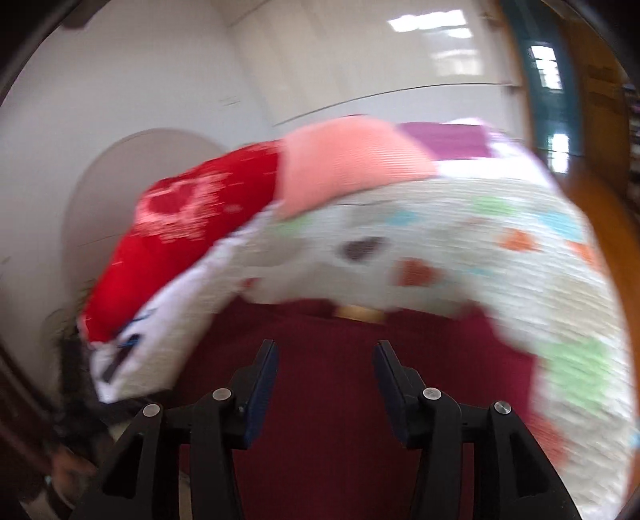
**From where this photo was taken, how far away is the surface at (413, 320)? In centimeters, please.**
25.6 cm

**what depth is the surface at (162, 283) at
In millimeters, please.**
564 mm

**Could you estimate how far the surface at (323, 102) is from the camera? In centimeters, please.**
173.8 cm

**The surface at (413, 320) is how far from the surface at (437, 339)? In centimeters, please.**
3.9 cm

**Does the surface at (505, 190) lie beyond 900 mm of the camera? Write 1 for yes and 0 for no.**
0

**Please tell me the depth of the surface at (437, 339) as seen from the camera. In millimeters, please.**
224 mm

